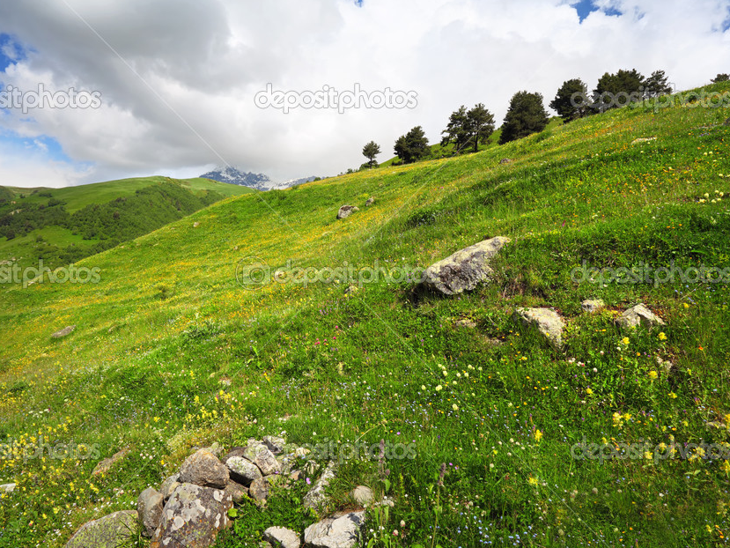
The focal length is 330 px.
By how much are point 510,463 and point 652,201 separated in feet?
33.2

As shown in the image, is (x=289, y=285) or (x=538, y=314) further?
(x=289, y=285)

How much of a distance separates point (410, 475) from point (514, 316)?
435cm

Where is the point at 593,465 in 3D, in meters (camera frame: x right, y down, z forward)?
(3.14, 2.68, 4.97)

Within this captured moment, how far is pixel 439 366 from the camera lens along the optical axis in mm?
7255

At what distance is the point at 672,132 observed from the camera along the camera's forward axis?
54.9 ft

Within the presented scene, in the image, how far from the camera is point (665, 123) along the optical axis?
19.3 m

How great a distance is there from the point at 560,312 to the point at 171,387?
9.92m

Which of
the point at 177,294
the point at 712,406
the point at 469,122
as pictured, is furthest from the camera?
the point at 469,122

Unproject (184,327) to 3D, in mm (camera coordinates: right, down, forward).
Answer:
(-8702, 2547, 15137)

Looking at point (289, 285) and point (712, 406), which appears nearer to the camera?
point (712, 406)

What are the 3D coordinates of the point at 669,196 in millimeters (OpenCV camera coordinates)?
(8959, -2293, 10800)

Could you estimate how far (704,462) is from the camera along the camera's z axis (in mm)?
4697

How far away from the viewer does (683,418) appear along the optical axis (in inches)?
209

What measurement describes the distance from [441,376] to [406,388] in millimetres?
792

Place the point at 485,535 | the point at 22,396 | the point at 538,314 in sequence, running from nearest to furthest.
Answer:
the point at 485,535 → the point at 538,314 → the point at 22,396

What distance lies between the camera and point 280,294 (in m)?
16.0

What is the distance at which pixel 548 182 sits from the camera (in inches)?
584

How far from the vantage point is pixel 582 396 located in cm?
612

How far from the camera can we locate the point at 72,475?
6240mm

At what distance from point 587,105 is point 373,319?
75.5 metres

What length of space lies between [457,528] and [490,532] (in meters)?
0.37

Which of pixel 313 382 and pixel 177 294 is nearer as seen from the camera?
pixel 313 382
